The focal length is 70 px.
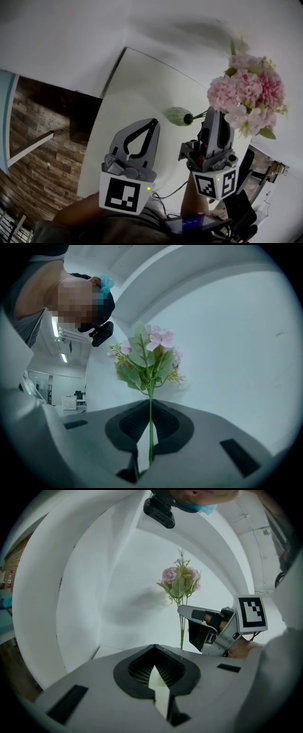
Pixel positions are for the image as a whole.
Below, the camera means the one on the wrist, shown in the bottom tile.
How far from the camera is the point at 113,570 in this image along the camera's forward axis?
9.08 inches

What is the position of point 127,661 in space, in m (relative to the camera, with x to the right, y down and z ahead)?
(-0.024, 0.050, 0.062)

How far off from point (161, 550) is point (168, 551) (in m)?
0.036

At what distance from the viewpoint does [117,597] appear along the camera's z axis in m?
0.250

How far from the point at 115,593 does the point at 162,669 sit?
0.266 meters

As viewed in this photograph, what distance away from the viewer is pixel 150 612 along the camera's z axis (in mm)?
290

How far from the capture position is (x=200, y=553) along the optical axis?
1.051 feet

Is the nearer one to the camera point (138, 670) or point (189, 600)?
point (138, 670)

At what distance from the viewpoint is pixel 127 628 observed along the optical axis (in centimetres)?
27.4

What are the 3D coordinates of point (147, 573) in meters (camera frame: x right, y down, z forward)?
(-0.016, -0.149, 0.266)

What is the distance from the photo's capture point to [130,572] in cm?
25.0

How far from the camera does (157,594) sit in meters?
0.288

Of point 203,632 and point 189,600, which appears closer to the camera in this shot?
point 203,632

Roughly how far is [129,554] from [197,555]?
38.7 centimetres

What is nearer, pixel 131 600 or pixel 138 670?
pixel 138 670

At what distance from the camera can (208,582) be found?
36.8 cm

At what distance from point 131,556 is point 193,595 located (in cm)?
34.8
